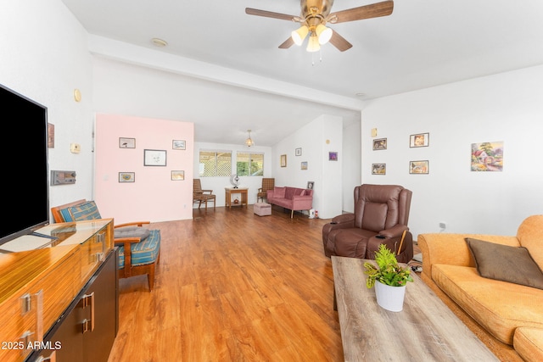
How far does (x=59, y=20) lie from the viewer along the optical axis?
6.12 ft

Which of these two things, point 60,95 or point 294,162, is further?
point 294,162

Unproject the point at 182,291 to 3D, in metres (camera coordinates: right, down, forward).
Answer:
(-0.92, 1.15, 2.07)

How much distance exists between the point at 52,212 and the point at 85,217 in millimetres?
275

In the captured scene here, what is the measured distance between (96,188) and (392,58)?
6074mm

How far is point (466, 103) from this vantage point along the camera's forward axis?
329 centimetres

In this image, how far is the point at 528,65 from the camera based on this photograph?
109 inches

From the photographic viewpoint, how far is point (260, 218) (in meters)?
5.51

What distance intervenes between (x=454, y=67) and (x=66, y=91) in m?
4.83

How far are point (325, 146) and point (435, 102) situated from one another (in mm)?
2412

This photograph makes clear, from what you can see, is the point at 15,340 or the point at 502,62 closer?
the point at 15,340

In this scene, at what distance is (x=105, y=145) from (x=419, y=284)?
5.83 metres

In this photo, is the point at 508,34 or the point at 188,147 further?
the point at 188,147

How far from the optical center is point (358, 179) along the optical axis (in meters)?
5.85

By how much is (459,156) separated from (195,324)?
14.7ft

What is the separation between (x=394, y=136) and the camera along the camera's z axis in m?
4.13

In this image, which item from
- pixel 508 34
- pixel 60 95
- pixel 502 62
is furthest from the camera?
pixel 502 62

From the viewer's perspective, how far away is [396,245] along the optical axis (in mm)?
2348

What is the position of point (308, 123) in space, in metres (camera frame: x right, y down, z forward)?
(1.10, -1.73, 5.95)

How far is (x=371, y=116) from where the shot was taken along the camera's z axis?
4.50 m

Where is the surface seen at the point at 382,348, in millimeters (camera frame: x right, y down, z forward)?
(509, 772, 915)

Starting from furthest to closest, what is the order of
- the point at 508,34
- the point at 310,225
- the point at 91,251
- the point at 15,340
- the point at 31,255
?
the point at 310,225, the point at 508,34, the point at 91,251, the point at 31,255, the point at 15,340

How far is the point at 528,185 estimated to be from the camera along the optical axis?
2803 mm
